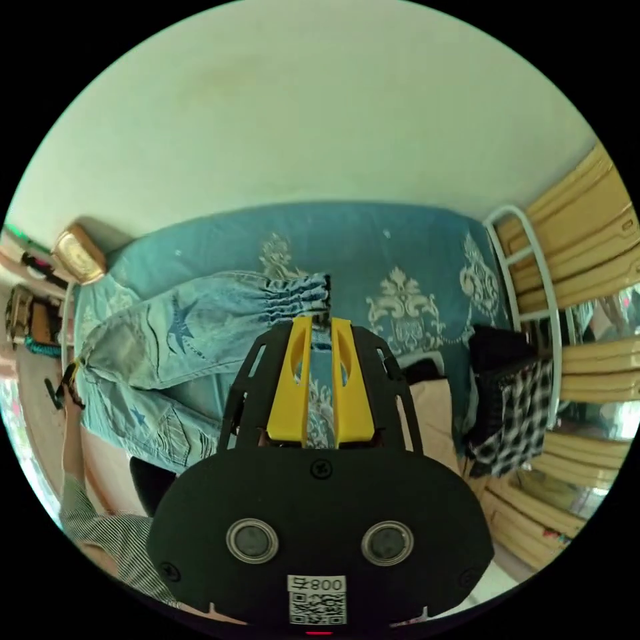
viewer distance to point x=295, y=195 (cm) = 53.6
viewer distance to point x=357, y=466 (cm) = 4.5
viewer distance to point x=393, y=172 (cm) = 44.0
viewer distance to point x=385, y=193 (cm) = 53.2
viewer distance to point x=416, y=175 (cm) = 43.5
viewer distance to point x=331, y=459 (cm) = 4.7
